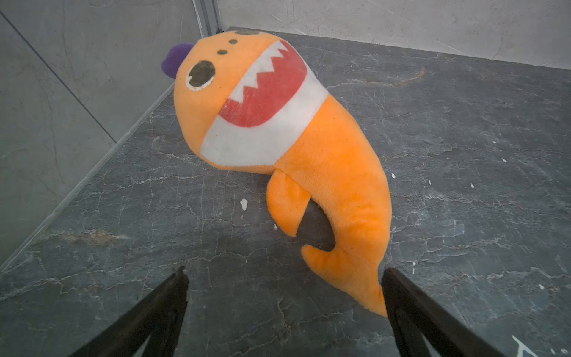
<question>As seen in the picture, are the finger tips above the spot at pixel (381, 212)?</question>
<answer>no</answer>
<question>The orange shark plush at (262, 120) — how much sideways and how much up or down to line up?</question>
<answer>left: 1.5 centimetres, then up: 5.5 centimetres</answer>
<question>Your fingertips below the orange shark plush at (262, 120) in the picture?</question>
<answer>yes</answer>
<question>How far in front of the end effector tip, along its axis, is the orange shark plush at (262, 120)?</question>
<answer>7.5 centimetres</answer>
